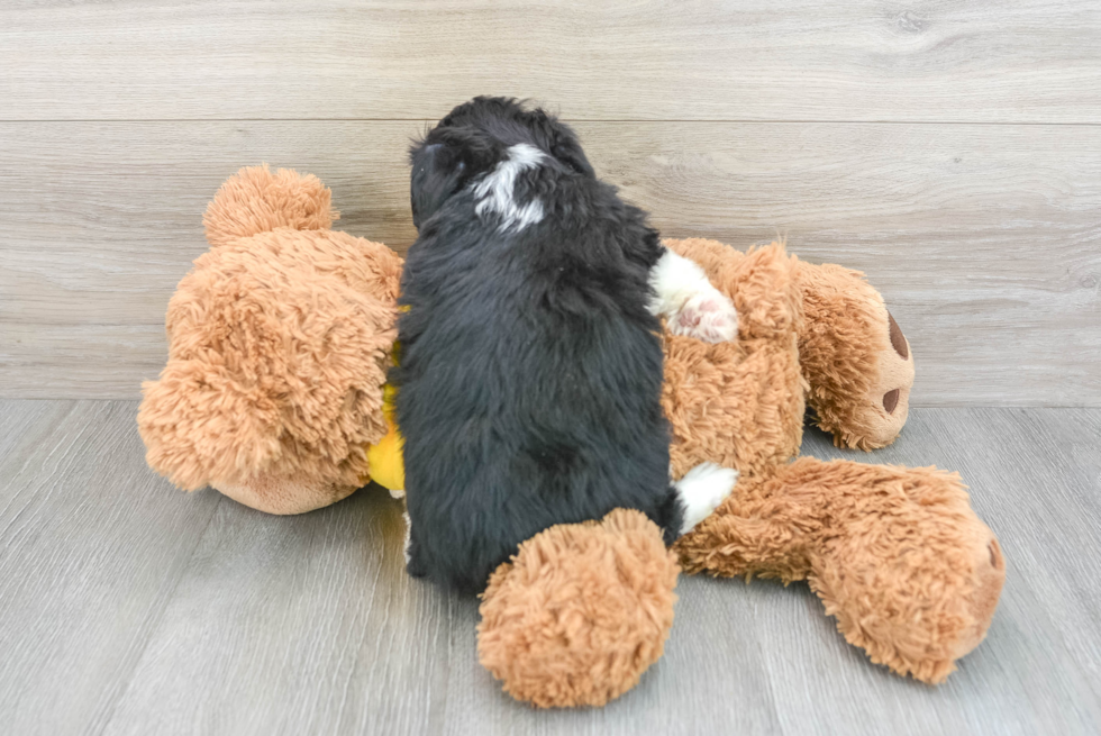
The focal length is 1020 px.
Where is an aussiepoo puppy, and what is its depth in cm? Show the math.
Pixel: (536, 347)
Endpoints: (522, 105), (543, 529)
Span in the image = √((543 − 522)² + (529 − 105)²) = 425 px
True span ≈ 27.1 cm
Depth = focal length × true span / span in the image = 1020 × 27.1 / 425 = 65.0 cm
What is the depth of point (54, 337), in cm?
92.6
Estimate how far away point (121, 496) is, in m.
0.82
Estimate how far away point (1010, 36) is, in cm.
78.1
